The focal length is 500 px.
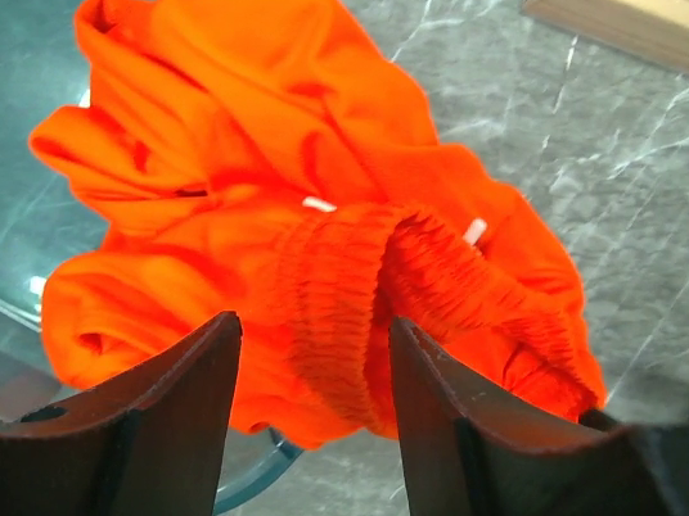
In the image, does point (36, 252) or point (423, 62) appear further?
point (423, 62)

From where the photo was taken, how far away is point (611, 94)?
366 millimetres

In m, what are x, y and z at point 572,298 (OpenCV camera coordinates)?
(0.146, 0.026, 0.323)

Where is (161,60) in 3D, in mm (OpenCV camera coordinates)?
(-91, -98, 247)

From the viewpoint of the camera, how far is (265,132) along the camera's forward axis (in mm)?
244

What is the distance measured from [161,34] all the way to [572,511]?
258mm

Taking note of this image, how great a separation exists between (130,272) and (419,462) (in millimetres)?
184

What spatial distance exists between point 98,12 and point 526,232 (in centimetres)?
27.9

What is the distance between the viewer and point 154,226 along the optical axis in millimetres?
255

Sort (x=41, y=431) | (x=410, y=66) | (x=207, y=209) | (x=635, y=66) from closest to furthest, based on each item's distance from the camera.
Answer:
1. (x=41, y=431)
2. (x=207, y=209)
3. (x=410, y=66)
4. (x=635, y=66)

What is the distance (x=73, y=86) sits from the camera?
0.293 m

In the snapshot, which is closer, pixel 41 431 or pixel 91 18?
pixel 41 431

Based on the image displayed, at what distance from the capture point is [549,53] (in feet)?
1.156

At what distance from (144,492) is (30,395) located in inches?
9.68

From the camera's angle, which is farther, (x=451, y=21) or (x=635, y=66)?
(x=635, y=66)

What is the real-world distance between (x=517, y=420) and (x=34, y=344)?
1.038 ft

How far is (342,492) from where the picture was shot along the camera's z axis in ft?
1.170

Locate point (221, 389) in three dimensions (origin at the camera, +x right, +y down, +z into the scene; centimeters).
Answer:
(-3.1, 3.3, 12.4)

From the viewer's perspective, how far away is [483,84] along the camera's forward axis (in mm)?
345

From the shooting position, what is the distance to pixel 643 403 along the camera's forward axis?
40.0 centimetres

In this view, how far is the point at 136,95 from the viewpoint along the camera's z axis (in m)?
0.245

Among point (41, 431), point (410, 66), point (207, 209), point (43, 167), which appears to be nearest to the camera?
point (41, 431)

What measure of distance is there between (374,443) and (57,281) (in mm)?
233
